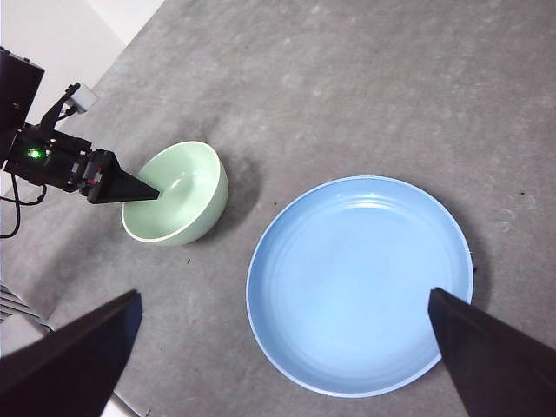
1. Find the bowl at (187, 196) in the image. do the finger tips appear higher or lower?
lower
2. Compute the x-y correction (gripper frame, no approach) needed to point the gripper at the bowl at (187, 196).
left 12 centimetres and down 10 centimetres
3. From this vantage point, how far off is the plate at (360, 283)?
about 35 centimetres
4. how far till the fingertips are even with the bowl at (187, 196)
about 36 centimetres
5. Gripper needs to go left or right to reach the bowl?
left
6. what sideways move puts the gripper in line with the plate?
right 7 centimetres
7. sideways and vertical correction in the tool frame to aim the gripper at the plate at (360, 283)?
right 7 centimetres and down 12 centimetres
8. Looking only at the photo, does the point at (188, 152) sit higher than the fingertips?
yes
